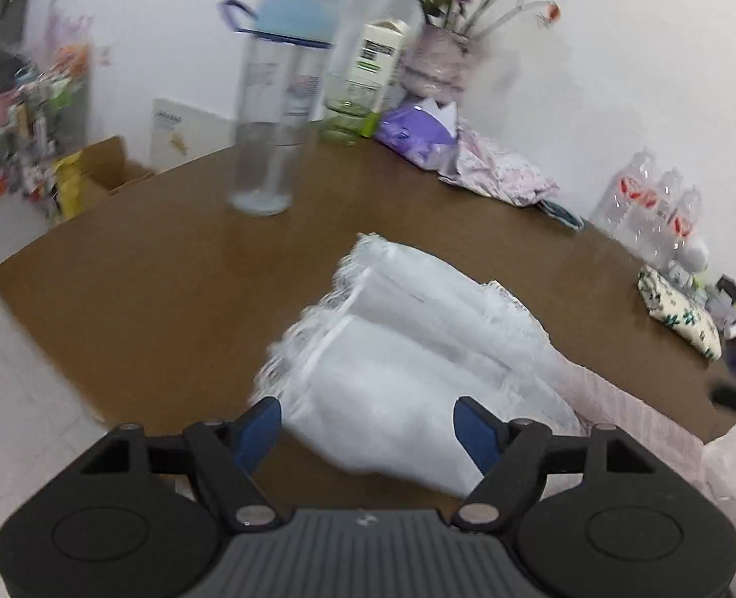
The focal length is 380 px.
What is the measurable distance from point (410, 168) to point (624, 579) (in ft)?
1.907

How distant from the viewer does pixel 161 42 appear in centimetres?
87.4

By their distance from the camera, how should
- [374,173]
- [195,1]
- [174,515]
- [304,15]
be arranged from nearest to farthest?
[174,515] < [304,15] < [374,173] < [195,1]

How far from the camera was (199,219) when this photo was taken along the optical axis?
322 mm

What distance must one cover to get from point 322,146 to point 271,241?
0.265m

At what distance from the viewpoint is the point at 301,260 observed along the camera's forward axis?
0.319 meters

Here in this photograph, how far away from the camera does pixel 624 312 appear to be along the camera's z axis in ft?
1.473

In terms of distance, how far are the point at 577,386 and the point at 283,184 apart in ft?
1.044

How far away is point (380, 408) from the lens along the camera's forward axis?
0.645 ft

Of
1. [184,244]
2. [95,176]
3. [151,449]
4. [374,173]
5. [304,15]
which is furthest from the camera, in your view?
[95,176]

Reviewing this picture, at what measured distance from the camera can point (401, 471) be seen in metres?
0.188

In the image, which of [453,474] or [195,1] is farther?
[195,1]

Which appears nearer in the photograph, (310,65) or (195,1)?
(310,65)

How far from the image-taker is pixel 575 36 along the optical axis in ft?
1.778

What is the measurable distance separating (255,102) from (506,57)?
612 millimetres

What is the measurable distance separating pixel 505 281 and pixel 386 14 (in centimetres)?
59.8

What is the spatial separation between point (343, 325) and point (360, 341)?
0.55 inches

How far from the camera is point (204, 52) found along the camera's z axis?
85.3 cm

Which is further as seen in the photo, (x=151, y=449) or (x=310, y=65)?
(x=310, y=65)

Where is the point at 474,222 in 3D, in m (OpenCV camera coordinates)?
(0.139, -0.100, 0.482)

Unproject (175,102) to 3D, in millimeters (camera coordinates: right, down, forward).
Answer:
(-601, -619, 979)

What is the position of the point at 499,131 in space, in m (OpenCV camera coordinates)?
(0.277, -0.354, 0.720)

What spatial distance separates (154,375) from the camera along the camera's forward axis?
0.658 ft
